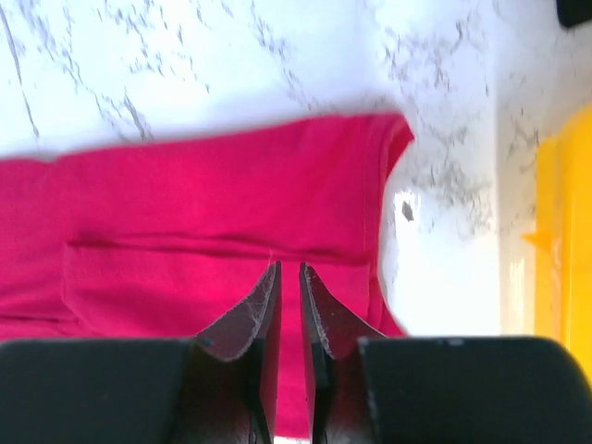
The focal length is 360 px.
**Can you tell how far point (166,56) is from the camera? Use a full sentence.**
The image puts point (166,56) at a depth of 21.4 centimeters.

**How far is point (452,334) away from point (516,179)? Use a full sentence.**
The 3D distance between point (452,334) and point (516,179) comes to 10.2 centimeters.

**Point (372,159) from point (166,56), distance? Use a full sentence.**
The segment joining point (372,159) and point (166,56) has a length of 13.6 centimeters.

